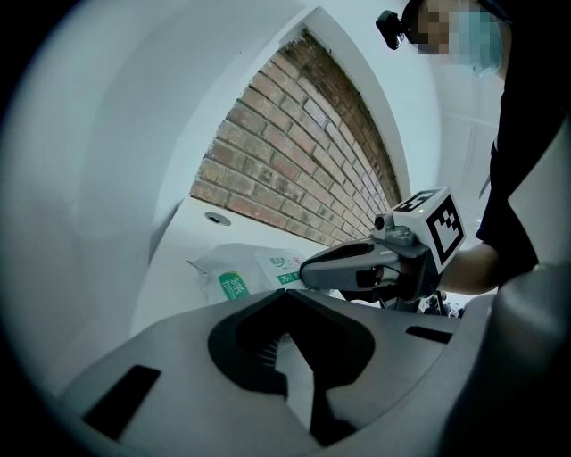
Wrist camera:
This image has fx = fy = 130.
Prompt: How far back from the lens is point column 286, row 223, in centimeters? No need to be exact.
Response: 54 centimeters.

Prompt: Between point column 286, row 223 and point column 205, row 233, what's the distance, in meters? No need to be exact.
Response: 0.35 meters.

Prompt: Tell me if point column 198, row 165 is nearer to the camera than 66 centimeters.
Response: Yep.

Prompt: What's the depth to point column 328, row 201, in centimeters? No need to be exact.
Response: 61 centimeters.

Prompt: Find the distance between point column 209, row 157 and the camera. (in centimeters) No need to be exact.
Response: 31 centimeters.

